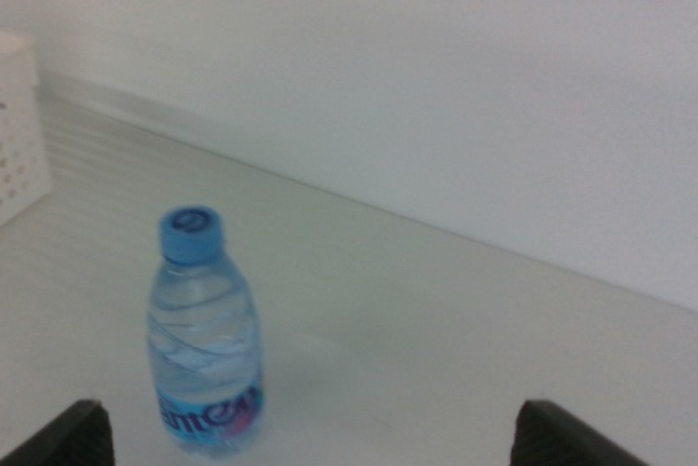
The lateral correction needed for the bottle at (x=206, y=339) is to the left.
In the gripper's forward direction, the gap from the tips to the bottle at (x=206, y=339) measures 21.0 centimetres.
